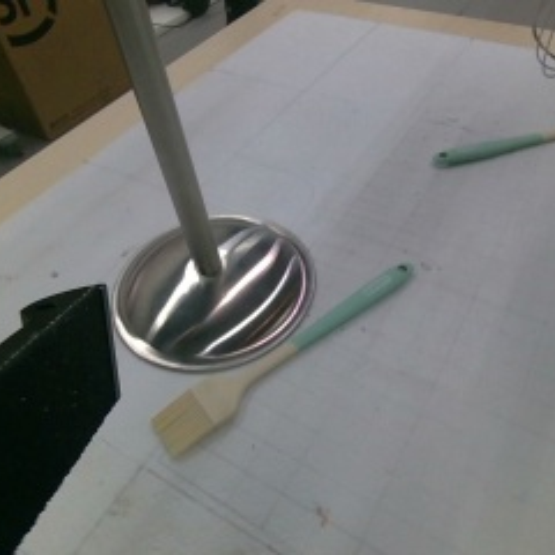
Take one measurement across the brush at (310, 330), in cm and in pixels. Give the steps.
Actual size ≈ 19.7 cm
Edge pixels: (162, 438), (401, 264)
Size in the image = √((401 - 162)² + (438 - 264)²) = 296 px
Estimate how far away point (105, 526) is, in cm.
26.2
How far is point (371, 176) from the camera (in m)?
0.443
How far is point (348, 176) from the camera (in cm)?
44.5
